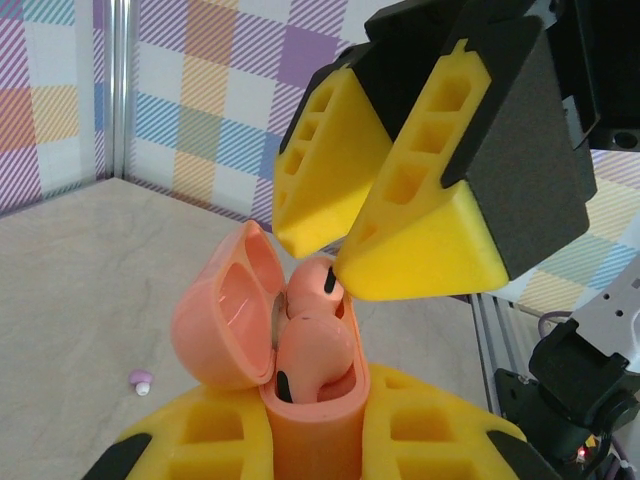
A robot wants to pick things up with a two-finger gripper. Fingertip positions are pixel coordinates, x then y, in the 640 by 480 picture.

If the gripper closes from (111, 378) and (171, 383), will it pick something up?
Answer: Yes

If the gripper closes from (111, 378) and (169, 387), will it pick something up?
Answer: Yes

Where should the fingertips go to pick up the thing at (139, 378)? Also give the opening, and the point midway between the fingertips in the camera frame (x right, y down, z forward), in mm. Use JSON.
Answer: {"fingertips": [[117, 388], [163, 384]], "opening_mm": 40, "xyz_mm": [-167, 139, 375]}

